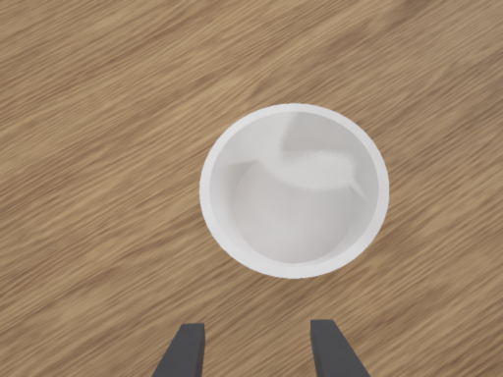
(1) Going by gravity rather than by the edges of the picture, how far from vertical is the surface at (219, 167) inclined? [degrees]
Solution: 13
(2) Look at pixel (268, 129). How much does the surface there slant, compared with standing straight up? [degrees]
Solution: 14
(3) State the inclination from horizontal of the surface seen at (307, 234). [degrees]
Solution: 0
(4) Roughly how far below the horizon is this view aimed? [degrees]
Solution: 67
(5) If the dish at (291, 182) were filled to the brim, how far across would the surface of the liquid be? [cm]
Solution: 7.8
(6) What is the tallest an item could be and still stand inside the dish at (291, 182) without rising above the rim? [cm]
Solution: 2.9
